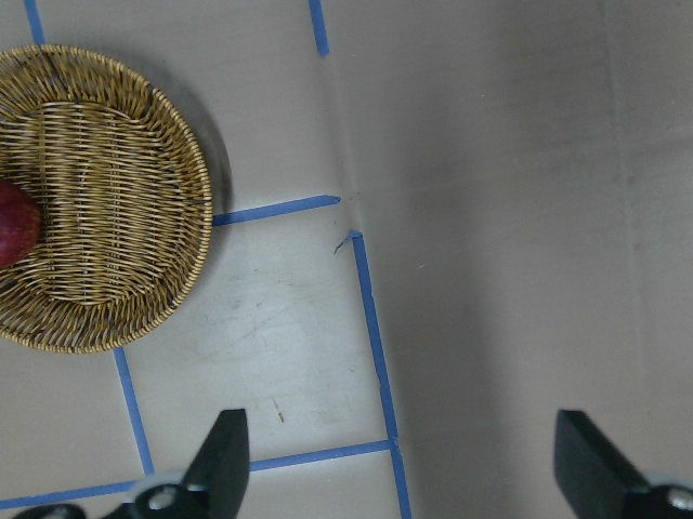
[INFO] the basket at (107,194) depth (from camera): 17.3 in.
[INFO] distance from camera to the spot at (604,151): 17.2 in.
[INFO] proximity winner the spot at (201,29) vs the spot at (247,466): The spot at (247,466).
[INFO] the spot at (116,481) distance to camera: 19.0 in.
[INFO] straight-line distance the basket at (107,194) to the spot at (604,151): 17.2 in.
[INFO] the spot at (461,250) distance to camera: 17.7 in.
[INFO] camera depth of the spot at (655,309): 17.9 in.
